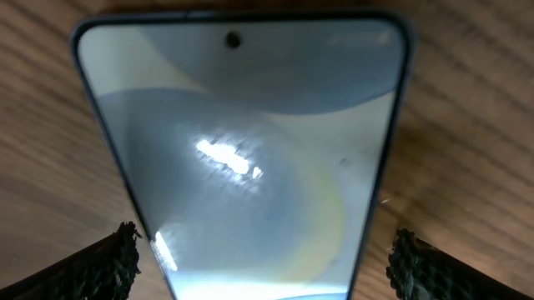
> how far left right up down to get on the phone seen at (245,100)
1: 0.2 inches left and 2.1 inches down
2: 0.2 inches left and 2.1 inches up
2
